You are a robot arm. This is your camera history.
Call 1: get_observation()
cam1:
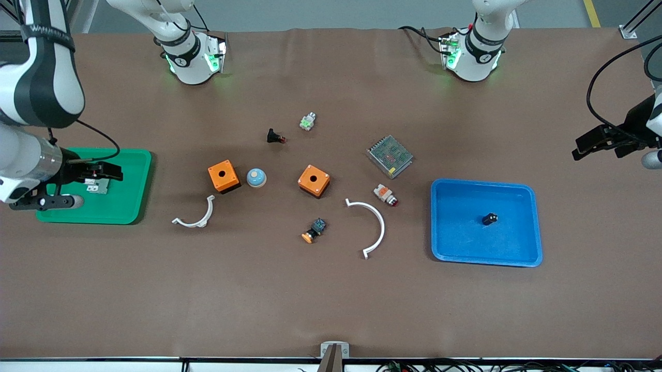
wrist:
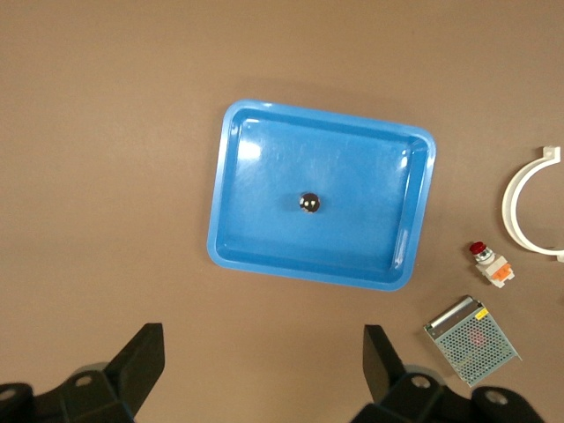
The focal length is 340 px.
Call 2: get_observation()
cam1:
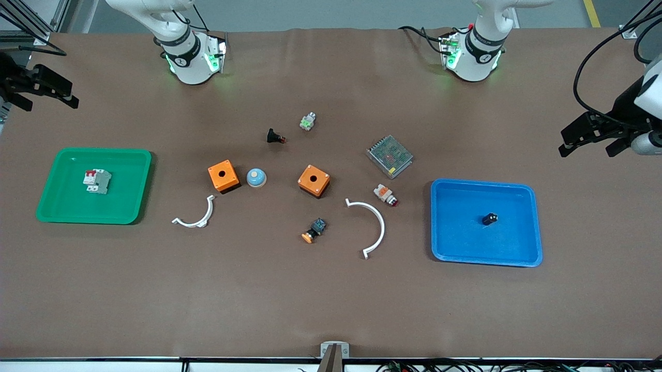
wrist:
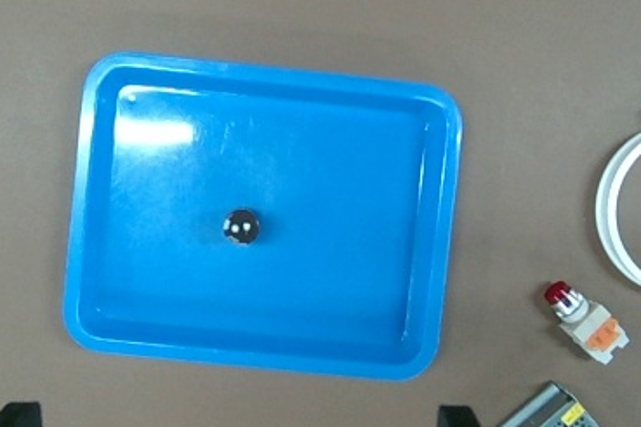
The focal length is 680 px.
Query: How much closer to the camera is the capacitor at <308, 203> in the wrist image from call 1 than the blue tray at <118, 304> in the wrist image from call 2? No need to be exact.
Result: 10 centimetres
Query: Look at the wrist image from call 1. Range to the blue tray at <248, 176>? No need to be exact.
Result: 56 centimetres
